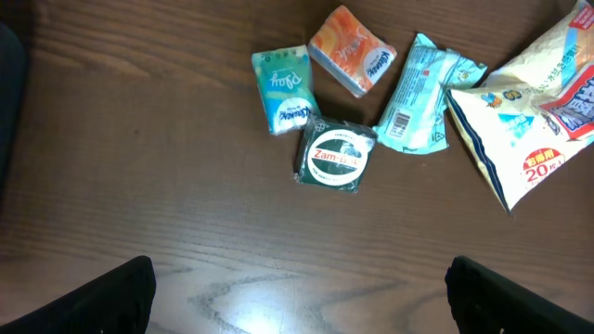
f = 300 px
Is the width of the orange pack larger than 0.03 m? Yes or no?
Yes

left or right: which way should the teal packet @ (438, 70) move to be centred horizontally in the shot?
Left

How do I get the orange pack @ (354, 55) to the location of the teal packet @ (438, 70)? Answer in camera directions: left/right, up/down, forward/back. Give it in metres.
Right: 0.084 m, down: 0.011 m and forward: 0.009 m

